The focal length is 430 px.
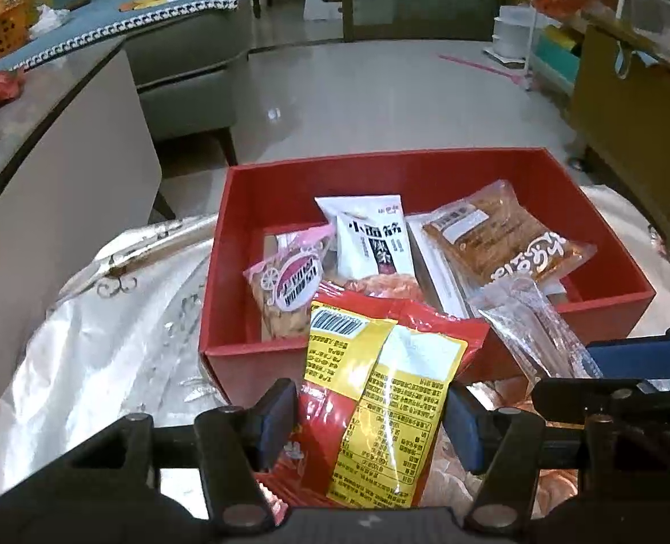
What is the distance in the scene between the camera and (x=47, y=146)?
371 millimetres

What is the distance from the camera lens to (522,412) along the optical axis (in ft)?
0.338

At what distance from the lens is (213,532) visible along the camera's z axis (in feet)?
0.180

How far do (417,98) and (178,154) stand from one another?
70.8 centimetres

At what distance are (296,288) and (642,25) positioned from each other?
67.0 centimetres

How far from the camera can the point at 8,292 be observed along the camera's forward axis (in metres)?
0.295

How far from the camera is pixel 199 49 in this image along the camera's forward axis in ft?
2.310

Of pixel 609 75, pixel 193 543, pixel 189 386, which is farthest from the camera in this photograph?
pixel 609 75

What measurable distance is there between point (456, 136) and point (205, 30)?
2.171 ft

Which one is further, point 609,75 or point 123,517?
point 609,75

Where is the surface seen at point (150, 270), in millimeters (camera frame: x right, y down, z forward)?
(-167, -3, 358)

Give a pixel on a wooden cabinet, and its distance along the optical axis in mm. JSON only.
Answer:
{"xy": [646, 122], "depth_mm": 581}

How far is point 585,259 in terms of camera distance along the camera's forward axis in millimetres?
243

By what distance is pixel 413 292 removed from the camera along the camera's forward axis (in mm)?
294

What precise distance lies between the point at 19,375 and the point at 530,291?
14.50 inches

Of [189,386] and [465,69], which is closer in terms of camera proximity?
[189,386]

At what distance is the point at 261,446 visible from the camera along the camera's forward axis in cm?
10.2

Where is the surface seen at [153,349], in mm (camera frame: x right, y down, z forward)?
(-138, 57, 298)

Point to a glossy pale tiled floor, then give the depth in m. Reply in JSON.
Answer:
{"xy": [365, 82], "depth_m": 1.293}
